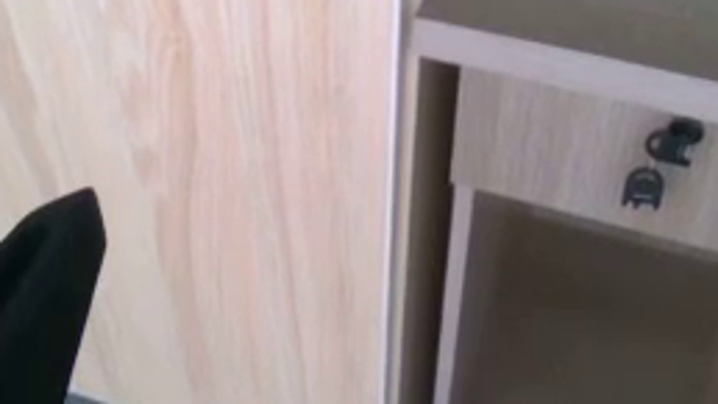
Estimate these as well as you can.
* **nearer item, the cabinet near column 168, row 68 vs point column 624, row 355:** the cabinet near column 168, row 68
* **depth at point column 251, row 154:** 0.661 m
* **point column 460, row 352 vs point column 641, row 324 farther:** point column 641, row 324
* **camera-to-point column 262, row 366 distance:** 0.849 m
* **depth reading for point column 346, row 399:** 0.850 m
* **camera range to point column 146, row 57:** 0.625 m
